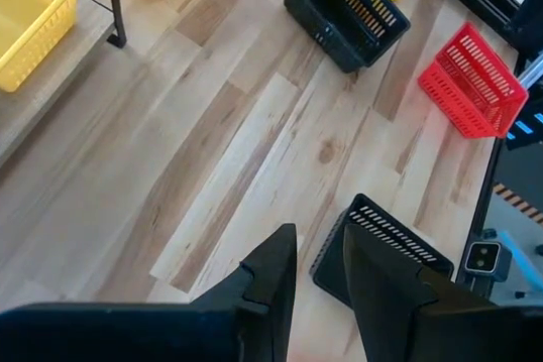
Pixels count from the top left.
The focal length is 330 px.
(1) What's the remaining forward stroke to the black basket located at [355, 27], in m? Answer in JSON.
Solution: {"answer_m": 0.419}
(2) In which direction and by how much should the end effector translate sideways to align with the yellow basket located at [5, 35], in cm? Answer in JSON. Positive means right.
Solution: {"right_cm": -27.3}
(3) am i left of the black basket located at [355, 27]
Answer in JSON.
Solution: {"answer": true}
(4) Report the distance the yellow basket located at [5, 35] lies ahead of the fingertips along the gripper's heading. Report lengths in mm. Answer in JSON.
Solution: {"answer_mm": 222}
